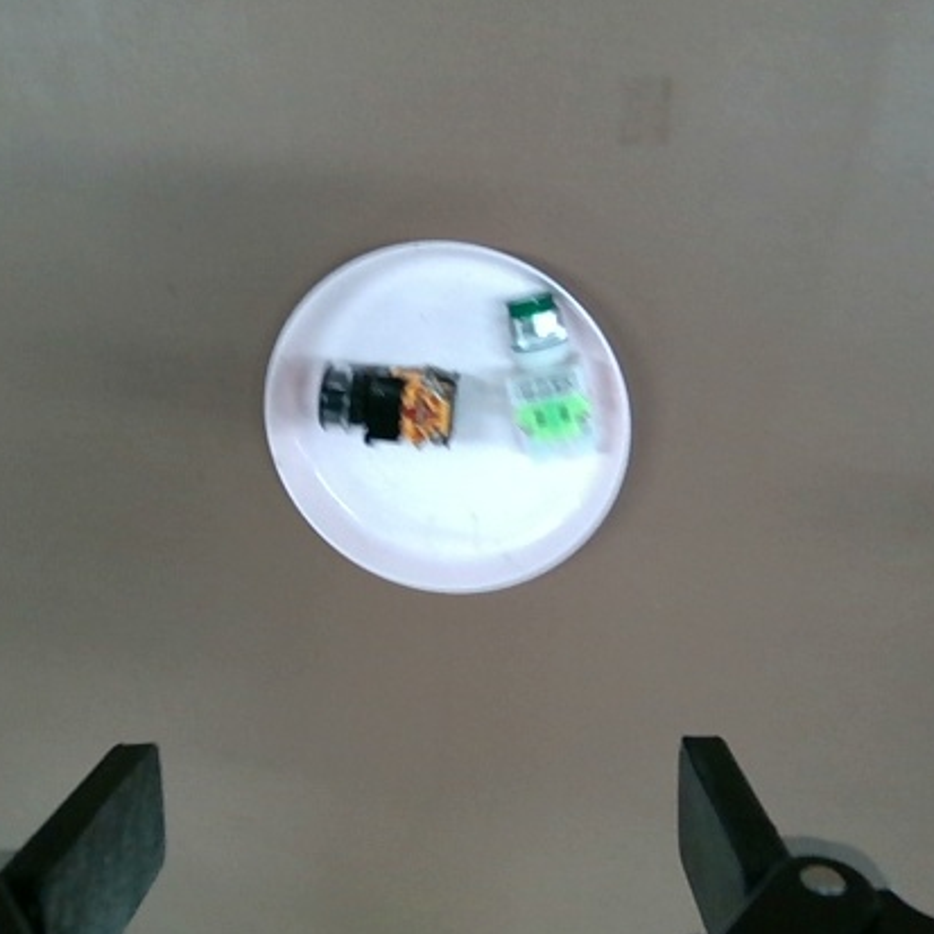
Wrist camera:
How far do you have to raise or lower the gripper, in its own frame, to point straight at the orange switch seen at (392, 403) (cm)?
Shift 5.1 cm up.
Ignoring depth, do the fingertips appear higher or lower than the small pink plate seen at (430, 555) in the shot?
The fingertips are lower in the shot.
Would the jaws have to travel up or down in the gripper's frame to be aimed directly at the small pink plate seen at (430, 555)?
The gripper should go down.
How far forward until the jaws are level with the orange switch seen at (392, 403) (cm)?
Approximately 27.2 cm.
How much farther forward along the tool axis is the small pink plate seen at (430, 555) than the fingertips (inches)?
Still 12.5 in.
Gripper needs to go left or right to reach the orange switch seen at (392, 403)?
Left, no doubt.
